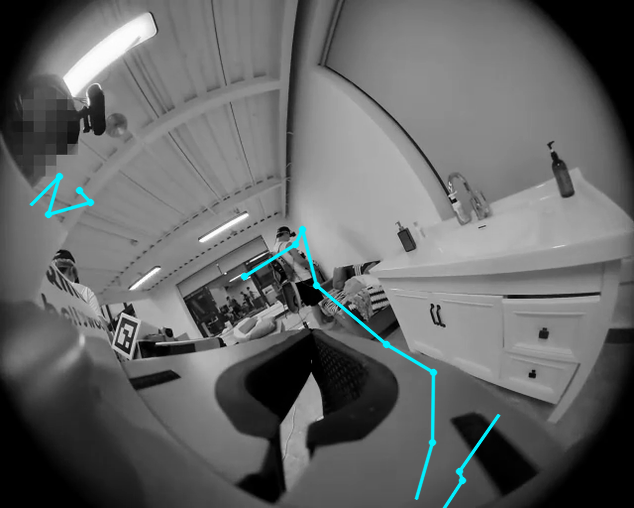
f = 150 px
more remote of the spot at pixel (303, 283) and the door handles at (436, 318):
The spot at pixel (303, 283)
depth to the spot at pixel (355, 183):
4.3 feet
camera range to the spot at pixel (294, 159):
7.1 feet
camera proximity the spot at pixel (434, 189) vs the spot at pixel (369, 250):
The spot at pixel (434, 189)
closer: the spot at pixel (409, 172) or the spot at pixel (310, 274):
The spot at pixel (409, 172)
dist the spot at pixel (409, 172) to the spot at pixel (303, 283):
5.6 feet
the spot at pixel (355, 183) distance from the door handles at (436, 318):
4.1 feet
